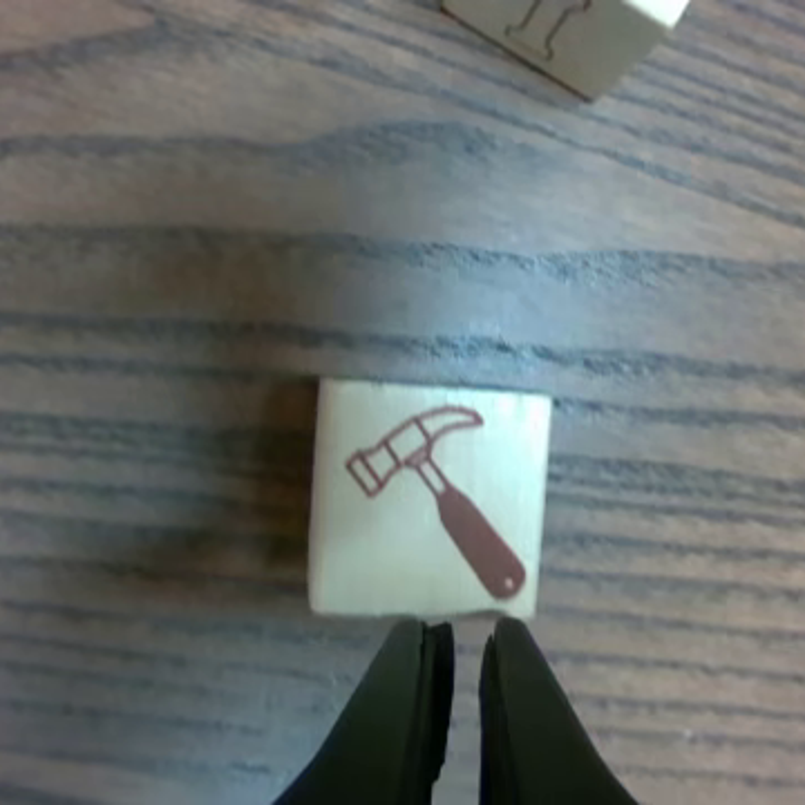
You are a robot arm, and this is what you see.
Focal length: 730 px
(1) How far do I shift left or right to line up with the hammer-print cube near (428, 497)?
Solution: Left: 0.1 cm
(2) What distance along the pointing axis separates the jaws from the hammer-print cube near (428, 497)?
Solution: Approx. 0.9 cm
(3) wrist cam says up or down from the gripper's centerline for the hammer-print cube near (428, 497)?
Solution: Up
